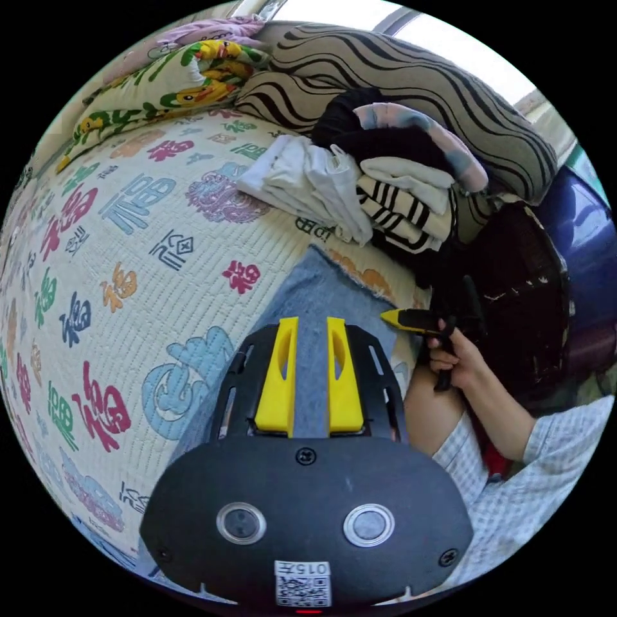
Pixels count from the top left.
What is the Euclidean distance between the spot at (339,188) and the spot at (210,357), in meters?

0.332 meters

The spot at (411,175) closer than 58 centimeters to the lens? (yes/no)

Yes

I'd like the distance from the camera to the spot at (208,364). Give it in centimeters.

22.0 centimeters

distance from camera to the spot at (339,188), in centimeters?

25.9 centimeters

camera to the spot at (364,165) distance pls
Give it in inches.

10.6 inches

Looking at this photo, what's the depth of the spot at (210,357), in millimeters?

223 millimeters

